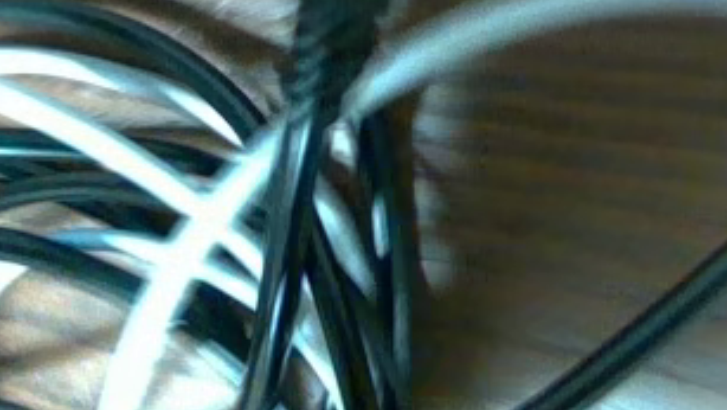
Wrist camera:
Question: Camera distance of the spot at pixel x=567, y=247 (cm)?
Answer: about 8.9 centimetres

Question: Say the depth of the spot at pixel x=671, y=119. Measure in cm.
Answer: about 8.1 centimetres

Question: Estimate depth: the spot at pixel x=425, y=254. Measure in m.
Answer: about 0.094 metres

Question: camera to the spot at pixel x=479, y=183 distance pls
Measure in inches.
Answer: about 3.5 inches

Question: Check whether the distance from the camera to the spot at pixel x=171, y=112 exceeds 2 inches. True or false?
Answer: true

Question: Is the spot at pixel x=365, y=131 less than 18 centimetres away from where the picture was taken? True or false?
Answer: true

